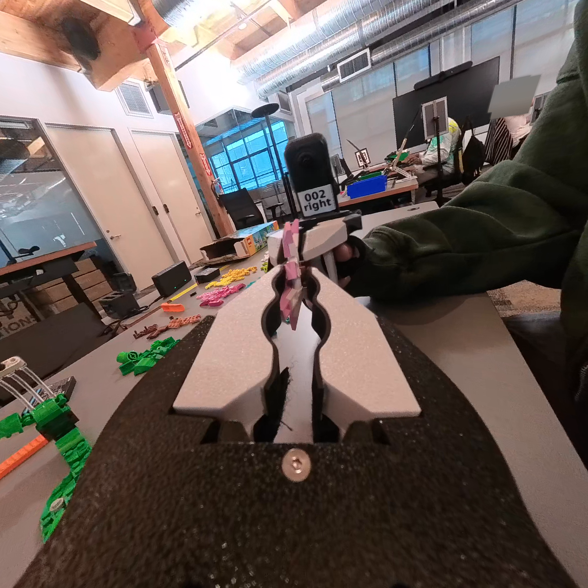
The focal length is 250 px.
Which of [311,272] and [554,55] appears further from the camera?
[554,55]

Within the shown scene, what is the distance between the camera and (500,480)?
0.05 m

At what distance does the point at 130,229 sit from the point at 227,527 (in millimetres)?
4883

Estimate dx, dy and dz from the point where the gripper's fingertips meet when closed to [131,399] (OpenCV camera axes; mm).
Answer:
(-43, 43, -87)

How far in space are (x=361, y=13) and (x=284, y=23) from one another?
4.729ft

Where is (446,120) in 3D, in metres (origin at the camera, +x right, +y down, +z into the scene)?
(1.480, -1.685, 2.391)

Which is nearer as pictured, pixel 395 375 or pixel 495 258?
pixel 395 375

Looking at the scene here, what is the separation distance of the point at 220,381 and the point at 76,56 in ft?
17.76

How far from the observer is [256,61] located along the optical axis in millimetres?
4169

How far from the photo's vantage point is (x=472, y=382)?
0.18 meters

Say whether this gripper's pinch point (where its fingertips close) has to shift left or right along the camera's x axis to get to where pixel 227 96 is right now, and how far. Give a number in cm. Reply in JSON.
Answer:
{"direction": "left", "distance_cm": 119.2}

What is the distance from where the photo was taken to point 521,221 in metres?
0.26

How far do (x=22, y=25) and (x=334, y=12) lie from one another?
12.945ft

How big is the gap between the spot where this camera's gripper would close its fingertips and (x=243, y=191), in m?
3.09

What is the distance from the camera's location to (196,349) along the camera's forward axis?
81mm

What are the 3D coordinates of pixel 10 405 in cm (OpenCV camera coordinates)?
(-38.4, 15.0, 33.4)

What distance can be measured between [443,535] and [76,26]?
5319 millimetres

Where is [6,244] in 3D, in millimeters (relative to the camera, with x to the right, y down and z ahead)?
(-3282, -561, 2817)

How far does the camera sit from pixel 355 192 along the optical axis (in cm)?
192.3

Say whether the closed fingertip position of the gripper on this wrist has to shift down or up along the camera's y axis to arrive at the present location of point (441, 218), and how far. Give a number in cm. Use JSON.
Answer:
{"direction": "up", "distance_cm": 7.4}

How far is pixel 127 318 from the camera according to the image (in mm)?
546

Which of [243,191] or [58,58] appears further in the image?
[58,58]

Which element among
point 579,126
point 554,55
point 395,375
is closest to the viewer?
point 395,375

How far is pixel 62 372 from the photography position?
38.3 cm

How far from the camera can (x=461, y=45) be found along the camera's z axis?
452.7cm

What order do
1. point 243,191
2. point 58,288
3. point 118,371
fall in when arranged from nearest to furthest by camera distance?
point 118,371, point 243,191, point 58,288

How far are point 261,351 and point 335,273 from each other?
0.440ft
